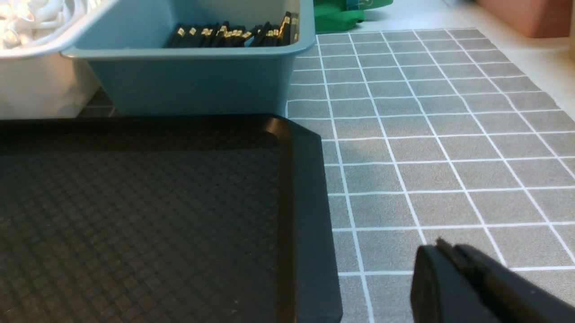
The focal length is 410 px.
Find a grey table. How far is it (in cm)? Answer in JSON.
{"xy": [426, 148], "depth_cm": 35.0}
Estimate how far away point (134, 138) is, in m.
0.378
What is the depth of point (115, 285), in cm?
25.6
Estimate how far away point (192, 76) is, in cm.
36.4
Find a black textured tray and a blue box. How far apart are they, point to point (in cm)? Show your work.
Black textured tray: at (135, 215), depth ~ 30.3 cm
Blue box: at (192, 83), depth ~ 37.0 cm
Offset in the image plane ~ 11.5 cm
Depth offset = 37.0 - 30.3 = 6.7 cm
Total distance = sqrt(offset in the image plane**2 + depth offset**2) = sqrt(11.5**2 + 6.7**2) = 13.3 cm
